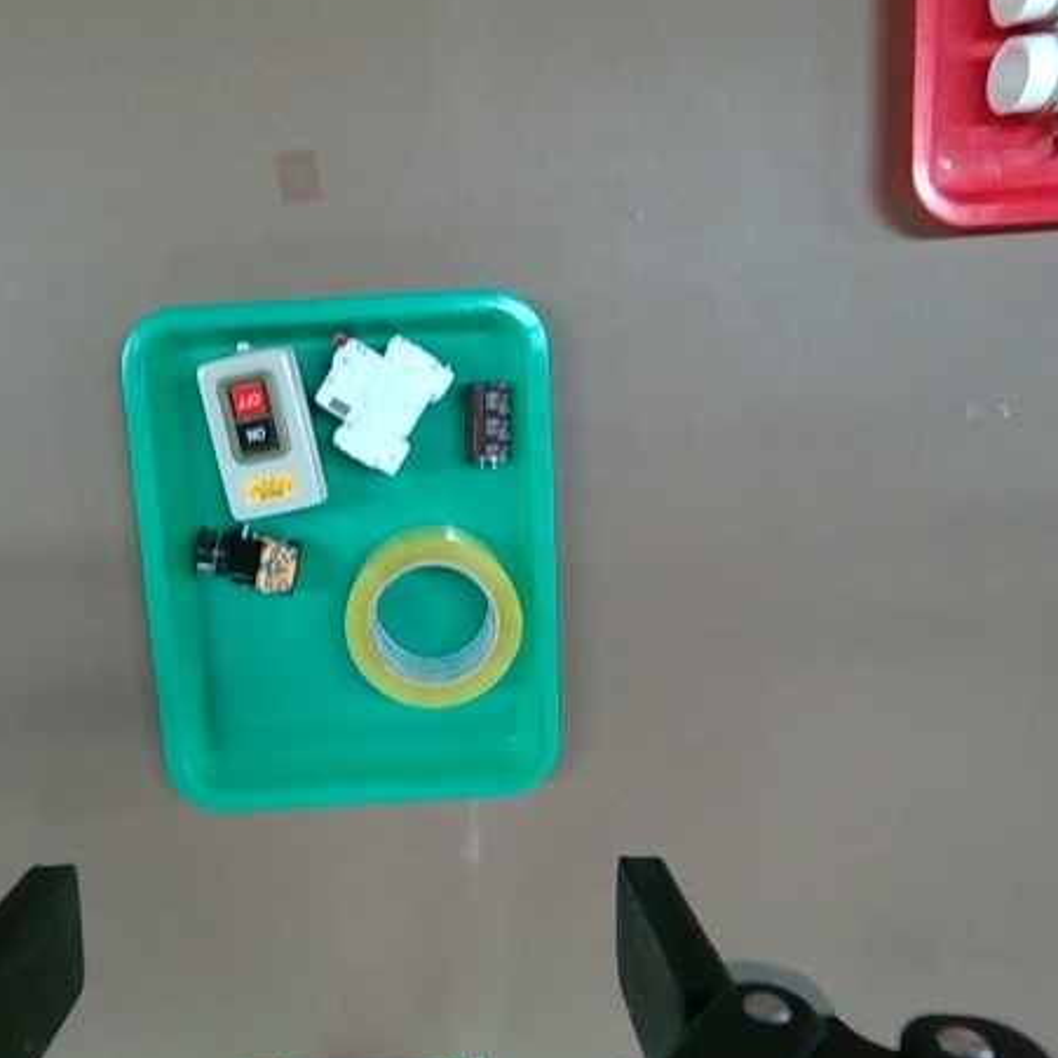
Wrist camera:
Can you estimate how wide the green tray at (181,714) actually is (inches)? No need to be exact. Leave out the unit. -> 11
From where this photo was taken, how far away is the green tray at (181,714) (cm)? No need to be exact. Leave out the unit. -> 61
